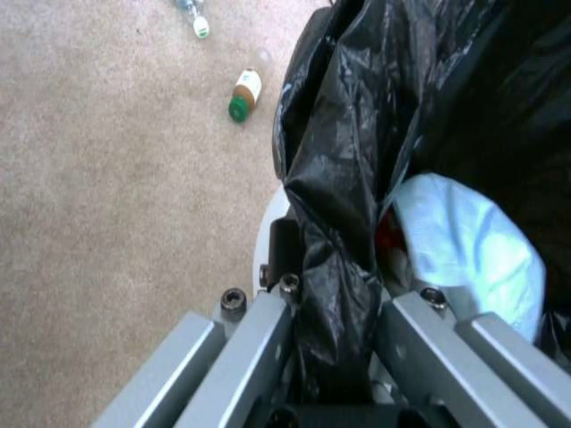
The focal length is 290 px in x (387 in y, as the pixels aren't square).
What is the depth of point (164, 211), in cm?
49.7
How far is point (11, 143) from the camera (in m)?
0.453
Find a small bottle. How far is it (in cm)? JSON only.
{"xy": [244, 95], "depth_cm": 60.7}
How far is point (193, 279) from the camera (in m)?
0.471
